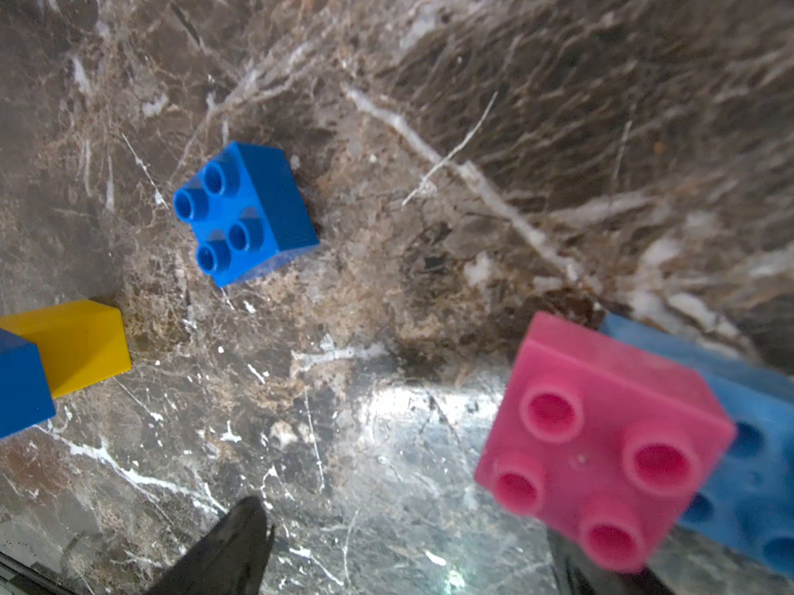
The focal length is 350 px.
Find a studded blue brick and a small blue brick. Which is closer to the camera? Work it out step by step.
Studded blue brick: at (242, 208), depth ~ 10.4 cm
Small blue brick: at (1, 359), depth ~ 13.2 cm
Depths: 10.4 < 13.2
Closer to the camera: studded blue brick
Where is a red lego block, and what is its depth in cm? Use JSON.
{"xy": [613, 433], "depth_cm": 5.7}
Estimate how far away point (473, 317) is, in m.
0.104
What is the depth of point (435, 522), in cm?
13.0
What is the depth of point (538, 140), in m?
0.085
